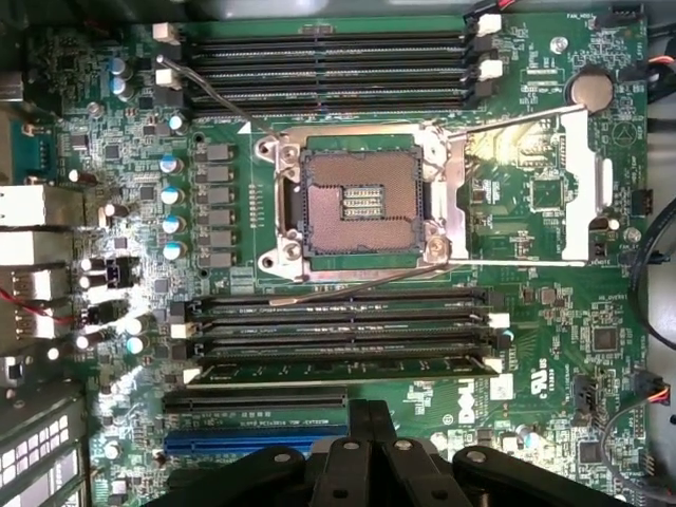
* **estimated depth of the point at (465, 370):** 18.4 centimeters
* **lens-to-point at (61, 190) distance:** 18.7 centimeters
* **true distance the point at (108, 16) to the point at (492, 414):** 26.9 centimeters
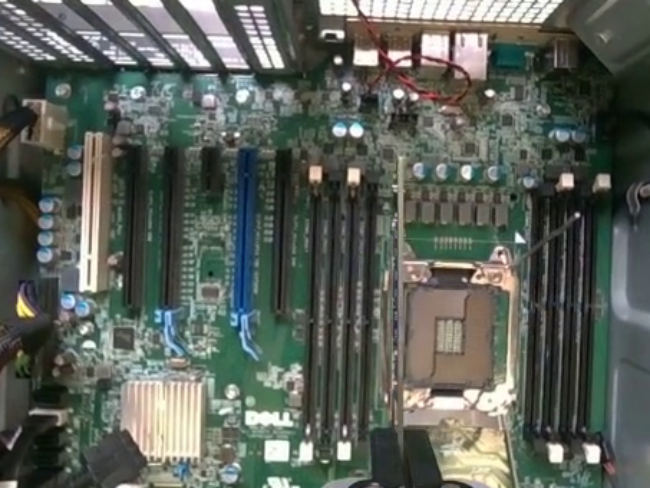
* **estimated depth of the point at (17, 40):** 28.0 centimeters
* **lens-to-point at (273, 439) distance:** 32.1 centimeters
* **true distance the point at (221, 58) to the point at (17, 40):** 9.7 centimeters
